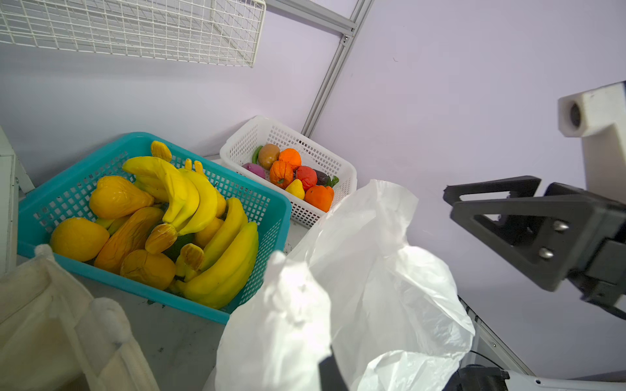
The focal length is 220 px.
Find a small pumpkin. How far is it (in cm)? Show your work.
Pixel: (281, 173)
Opposite edges: (271, 168), (293, 179)
Apparent size = sqrt((293 - 271)^2 + (179 - 168)^2) = 25 px
Real size ≈ 6.6 cm
Distance from the camera = focal length * real size / apparent size = 220 * 6.6 / 25 = 58.1 cm
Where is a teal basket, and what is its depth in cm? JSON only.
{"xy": [57, 201], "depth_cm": 32.1}
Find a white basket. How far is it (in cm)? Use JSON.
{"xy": [261, 131], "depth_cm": 68.4}
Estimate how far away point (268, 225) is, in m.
0.51
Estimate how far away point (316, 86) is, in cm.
76.3
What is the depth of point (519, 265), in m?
0.17
